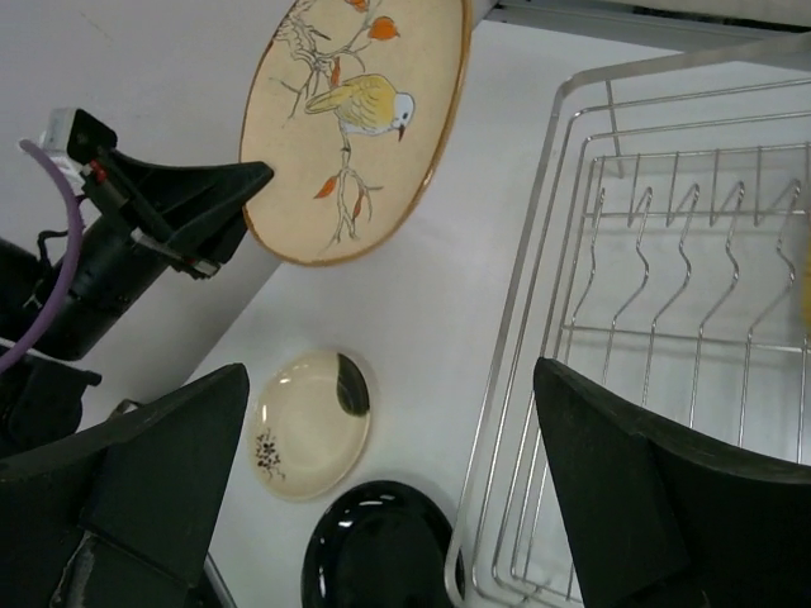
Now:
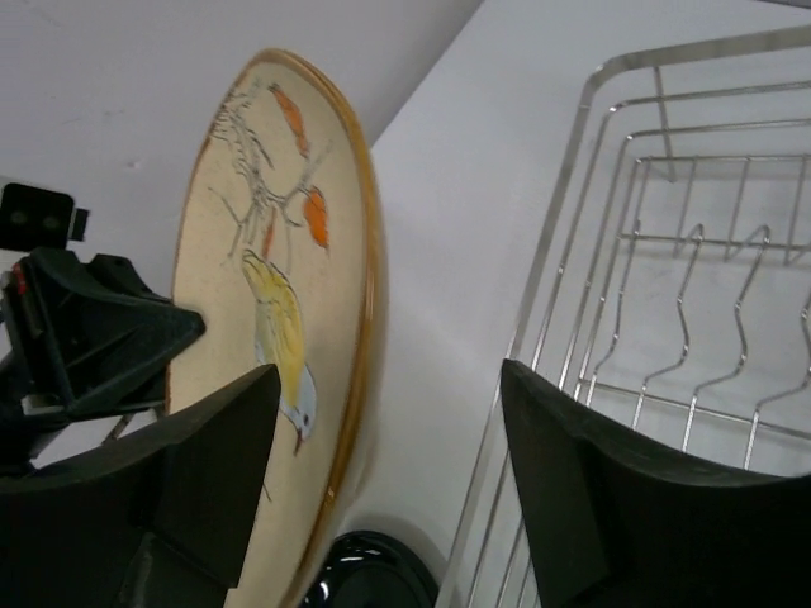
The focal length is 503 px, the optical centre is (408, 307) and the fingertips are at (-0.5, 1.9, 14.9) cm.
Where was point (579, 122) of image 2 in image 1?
[551, 127]
